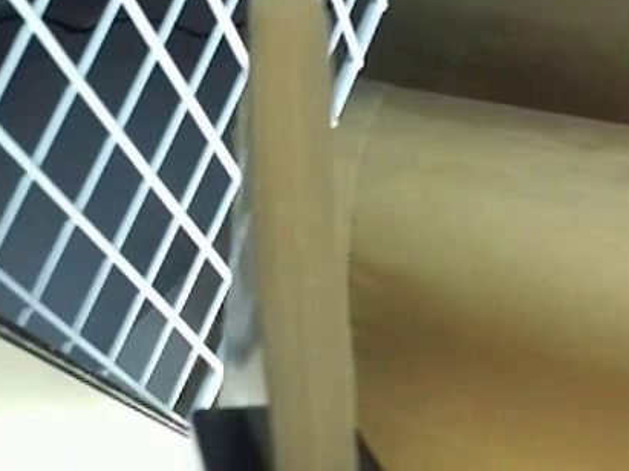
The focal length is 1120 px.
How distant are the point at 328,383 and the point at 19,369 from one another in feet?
0.434

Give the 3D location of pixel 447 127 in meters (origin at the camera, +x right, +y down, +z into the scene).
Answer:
(0.062, -0.052, 0.594)

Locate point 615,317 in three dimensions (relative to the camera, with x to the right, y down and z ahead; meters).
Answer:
(0.139, 0.041, 0.578)

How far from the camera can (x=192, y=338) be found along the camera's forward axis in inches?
15.40

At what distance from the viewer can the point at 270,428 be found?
14.2 centimetres

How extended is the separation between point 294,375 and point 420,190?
461mm

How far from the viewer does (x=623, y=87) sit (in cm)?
65.9

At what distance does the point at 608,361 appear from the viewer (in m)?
0.590

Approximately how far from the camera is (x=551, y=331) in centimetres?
59.6

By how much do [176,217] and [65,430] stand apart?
10.0 centimetres

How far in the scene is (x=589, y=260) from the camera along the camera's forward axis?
22.61 inches

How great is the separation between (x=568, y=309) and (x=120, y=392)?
1.087 feet

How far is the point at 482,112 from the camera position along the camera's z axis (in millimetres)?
598

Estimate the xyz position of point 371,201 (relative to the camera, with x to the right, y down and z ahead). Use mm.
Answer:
(27, -17, 610)

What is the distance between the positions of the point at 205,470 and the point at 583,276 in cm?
45.4

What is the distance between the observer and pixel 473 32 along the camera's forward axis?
693 mm

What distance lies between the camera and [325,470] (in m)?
0.136
